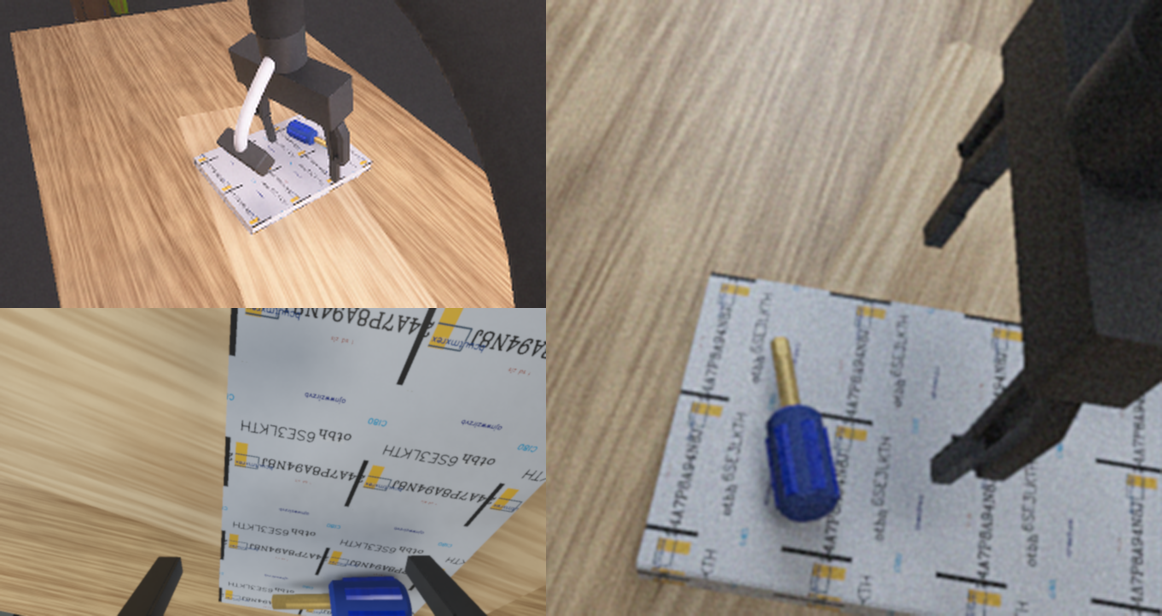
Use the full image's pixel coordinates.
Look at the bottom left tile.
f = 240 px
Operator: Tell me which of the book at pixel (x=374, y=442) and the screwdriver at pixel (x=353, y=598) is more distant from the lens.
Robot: The screwdriver, it's more distant.
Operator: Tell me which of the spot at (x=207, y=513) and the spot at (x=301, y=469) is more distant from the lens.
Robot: The spot at (x=207, y=513), it's more distant.
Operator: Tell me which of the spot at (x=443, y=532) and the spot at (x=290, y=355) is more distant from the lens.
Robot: The spot at (x=443, y=532), it's more distant.
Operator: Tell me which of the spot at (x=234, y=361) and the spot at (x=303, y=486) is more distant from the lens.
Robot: The spot at (x=303, y=486), it's more distant.
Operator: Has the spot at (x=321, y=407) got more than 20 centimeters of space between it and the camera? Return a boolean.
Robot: False
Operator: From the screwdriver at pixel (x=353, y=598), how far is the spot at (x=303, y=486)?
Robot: My estimate is 8.1 centimeters.
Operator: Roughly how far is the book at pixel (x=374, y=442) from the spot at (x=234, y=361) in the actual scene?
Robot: roughly 7.0 centimeters
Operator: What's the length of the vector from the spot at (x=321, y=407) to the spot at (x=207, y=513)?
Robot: Looks like 10.8 centimeters.
